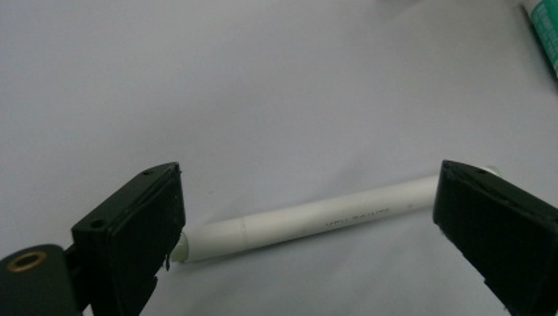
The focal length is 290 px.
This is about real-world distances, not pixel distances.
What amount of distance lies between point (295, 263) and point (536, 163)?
0.135 metres

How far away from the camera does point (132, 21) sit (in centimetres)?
18.5

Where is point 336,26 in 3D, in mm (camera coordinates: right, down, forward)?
(38, -88, 192)

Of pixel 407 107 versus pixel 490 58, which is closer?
pixel 407 107

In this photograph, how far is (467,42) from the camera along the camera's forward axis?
0.625 ft

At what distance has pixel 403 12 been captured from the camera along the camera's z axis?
204 mm

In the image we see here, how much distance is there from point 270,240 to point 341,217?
0.031 metres

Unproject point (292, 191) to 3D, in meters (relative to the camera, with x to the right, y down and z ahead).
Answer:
(0.006, 0.015, 0.132)

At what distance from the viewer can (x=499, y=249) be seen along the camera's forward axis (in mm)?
67

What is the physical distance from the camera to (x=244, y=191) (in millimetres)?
131

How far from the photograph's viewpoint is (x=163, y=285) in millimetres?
110

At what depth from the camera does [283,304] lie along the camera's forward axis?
10.9cm

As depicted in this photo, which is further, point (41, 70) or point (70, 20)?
point (70, 20)

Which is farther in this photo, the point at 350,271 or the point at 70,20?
the point at 70,20

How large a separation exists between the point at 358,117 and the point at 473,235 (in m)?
0.091

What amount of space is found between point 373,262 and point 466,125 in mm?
96

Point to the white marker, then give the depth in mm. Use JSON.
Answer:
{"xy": [316, 220], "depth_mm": 116}

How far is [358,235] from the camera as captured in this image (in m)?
0.123
